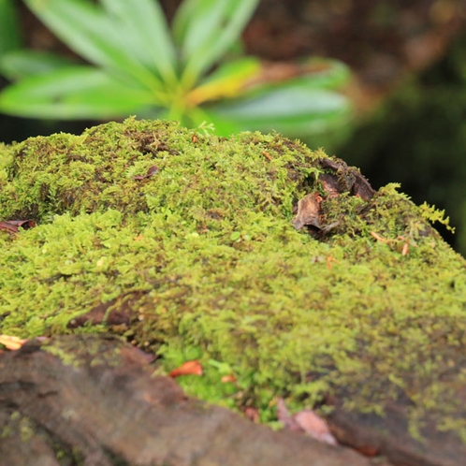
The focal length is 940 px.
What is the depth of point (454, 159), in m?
0.881
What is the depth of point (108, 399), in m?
0.380
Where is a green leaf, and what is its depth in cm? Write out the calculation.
Location: (281, 111)
Endpoints: (210, 115), (350, 108)
Size in the image = sqrt((350 - 210)^2 + (115 - 108)^2) = 140 px
Real size: about 10.5 cm
Distance from the camera = focal length * real size / size in the image = 940 * 10.5 / 140 = 70.5 cm
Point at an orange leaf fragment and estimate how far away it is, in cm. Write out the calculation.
Location: (305, 423)
Endpoints: (277, 408), (336, 440)
Size in the image = sqrt((336 - 277)^2 + (440 - 408)^2) = 67 px
Real size: about 2.7 cm
Distance from the camera = focal length * real size / size in the image = 940 * 2.7 / 67 = 37.9 cm
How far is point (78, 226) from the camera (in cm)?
47.0
